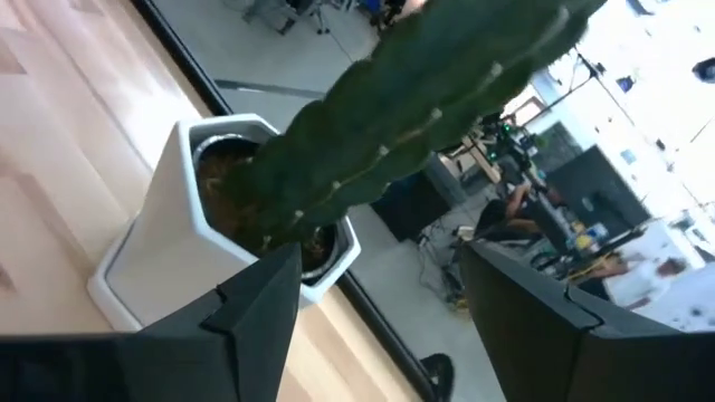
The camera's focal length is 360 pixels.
sensor-to-pixel (178, 364) distance ... 4.2 cm
camera depth of pixel (556, 47) ... 17.2 cm
depth to pixel (488, 210) ... 321.2 cm
3D distance between pixel (641, 152) and pixel (488, 210) ... 148.5 cm
pixel (259, 155) camera range ... 20.8 cm
